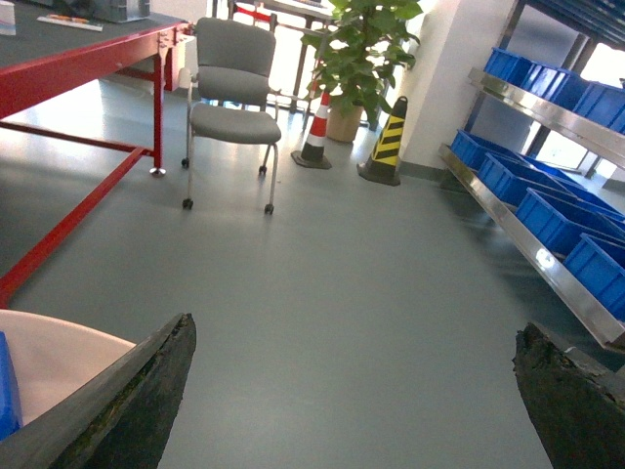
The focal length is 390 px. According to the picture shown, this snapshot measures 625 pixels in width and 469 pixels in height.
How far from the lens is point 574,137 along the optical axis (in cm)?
176.0

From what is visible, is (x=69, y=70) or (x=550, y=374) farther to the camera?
(x=69, y=70)

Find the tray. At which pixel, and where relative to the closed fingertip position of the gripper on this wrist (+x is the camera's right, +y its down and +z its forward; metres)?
[49,362], offset (-0.179, 0.053, 0.146)

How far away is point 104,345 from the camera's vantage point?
10.19 inches

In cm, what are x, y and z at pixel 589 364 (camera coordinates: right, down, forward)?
(5.7, 2.6, 8.2)

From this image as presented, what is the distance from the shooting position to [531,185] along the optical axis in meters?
2.220

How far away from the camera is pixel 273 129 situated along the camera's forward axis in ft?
6.904

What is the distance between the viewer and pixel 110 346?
0.259 metres

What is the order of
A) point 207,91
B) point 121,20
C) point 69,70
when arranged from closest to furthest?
point 69,70 → point 121,20 → point 207,91

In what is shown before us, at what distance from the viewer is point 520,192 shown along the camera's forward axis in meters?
2.229

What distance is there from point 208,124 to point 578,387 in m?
2.075

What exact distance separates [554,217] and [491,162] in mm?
669

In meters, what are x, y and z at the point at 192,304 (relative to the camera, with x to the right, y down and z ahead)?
(-0.493, 0.242, 1.537)

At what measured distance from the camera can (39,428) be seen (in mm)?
63

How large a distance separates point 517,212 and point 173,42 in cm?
208.8

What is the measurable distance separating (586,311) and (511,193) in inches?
34.26

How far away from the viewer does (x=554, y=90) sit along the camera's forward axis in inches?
77.05

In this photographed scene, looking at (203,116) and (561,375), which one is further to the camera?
(203,116)
